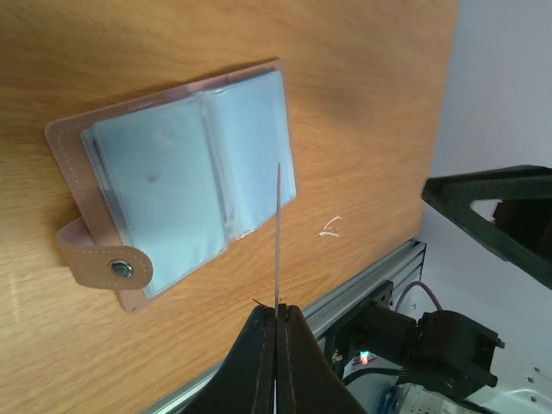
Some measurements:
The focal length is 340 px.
Quick one: the card holder located at [169, 170] narrower than 5.9 inches? (yes/no)
yes
The small metal snap doesn't move. Which direction in the frame, up or down, does the card holder located at [169, 170] have to travel to reach it?
down
